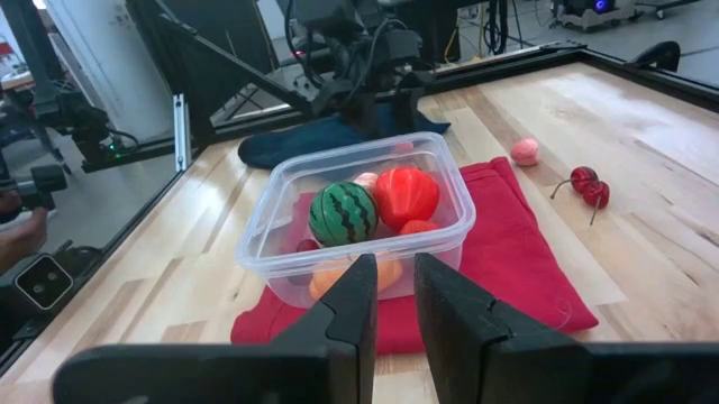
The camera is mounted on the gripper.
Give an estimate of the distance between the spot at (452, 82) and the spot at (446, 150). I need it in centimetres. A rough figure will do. approximately 40 centimetres
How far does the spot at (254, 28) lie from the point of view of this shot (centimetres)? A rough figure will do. approximately 307 centimetres
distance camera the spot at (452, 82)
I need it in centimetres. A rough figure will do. approximately 67 centimetres
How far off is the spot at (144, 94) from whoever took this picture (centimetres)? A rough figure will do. approximately 346 centimetres
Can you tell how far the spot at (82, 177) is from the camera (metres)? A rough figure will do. approximately 0.73 metres
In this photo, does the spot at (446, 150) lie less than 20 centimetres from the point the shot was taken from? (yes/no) no
